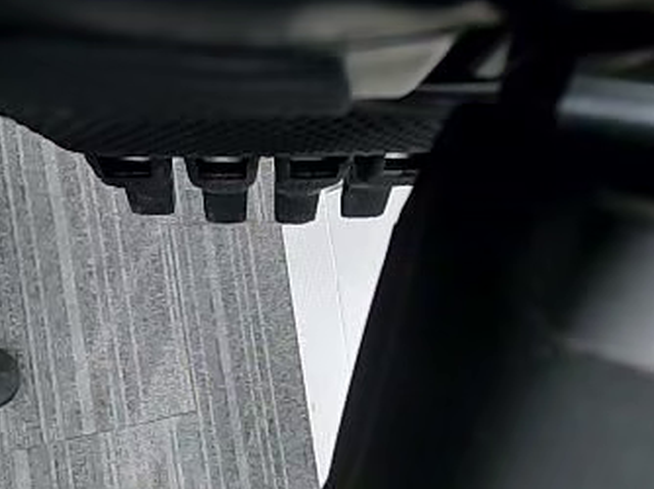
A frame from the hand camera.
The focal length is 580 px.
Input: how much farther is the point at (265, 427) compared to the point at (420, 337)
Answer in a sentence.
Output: Along the optical axis, the point at (265, 427) lies beyond the point at (420, 337) by 63.0 cm.
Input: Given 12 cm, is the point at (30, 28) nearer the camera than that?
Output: yes
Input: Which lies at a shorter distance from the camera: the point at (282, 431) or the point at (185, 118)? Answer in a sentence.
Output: Comparing the point at (282, 431) and the point at (185, 118), the smaller distance from the camera belongs to the point at (185, 118).
